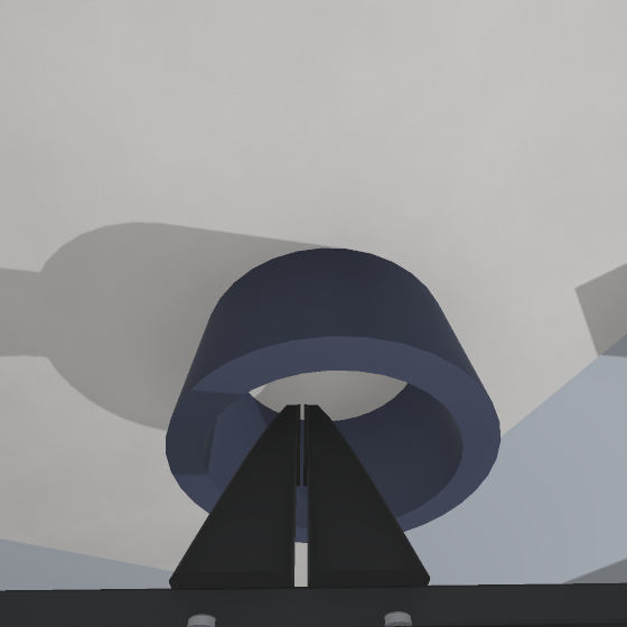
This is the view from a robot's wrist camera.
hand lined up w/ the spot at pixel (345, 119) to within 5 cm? no
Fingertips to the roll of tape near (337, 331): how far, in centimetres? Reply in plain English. The gap from the gripper tips to the roll of tape near (337, 331) is around 4.2 cm.
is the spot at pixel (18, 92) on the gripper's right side no
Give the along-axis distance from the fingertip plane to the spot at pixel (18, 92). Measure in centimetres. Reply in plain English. Only counting the approach direction, the spot at pixel (18, 92) is forward of the fingertip plane by 3.5 cm.
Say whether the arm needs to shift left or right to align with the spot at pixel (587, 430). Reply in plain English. Relative to my fingers, the spot at pixel (587, 430) is on my right.
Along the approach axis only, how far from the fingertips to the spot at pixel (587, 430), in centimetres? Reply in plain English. Looking down the gripper's axis, the fingertips are behind the spot at pixel (587, 430) by 3.6 cm.
